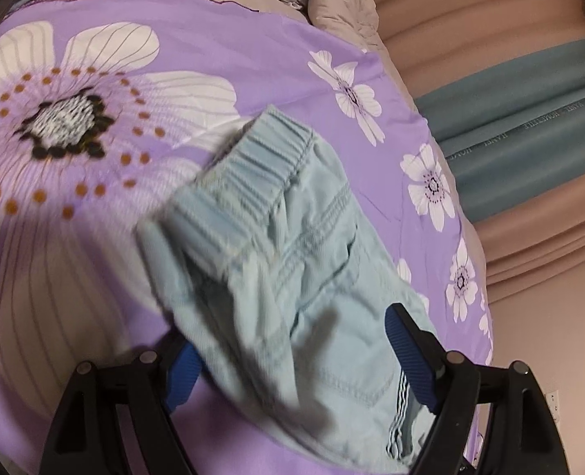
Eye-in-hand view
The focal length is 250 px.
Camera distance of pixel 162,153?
about 10.7 cm
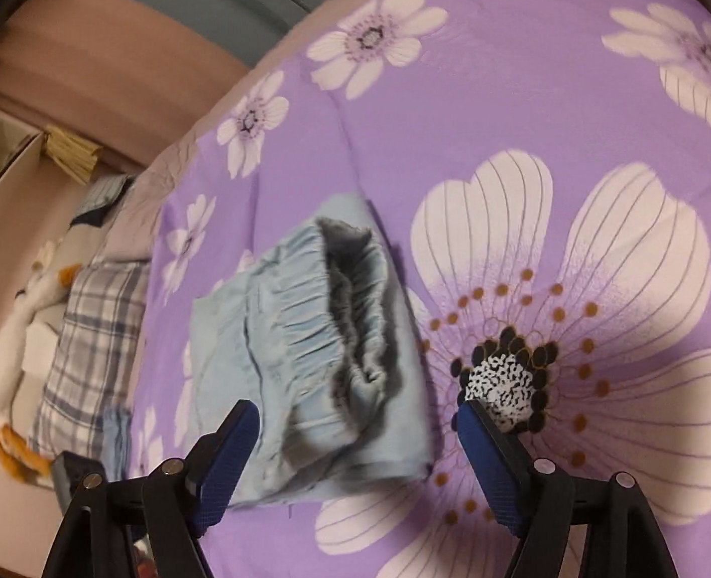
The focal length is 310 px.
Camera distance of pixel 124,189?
about 114.6 cm
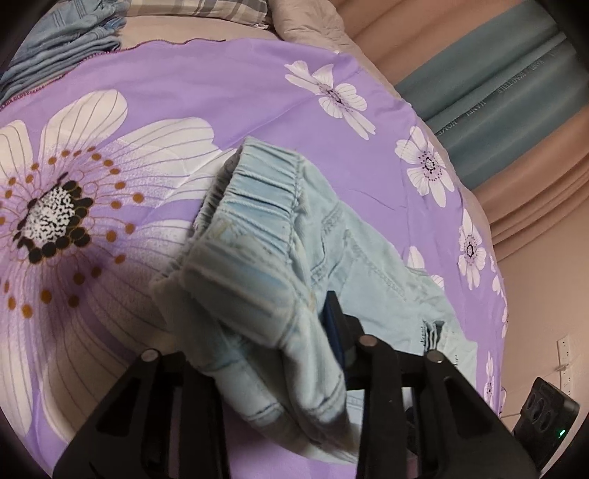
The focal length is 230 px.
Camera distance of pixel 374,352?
about 7.2 cm
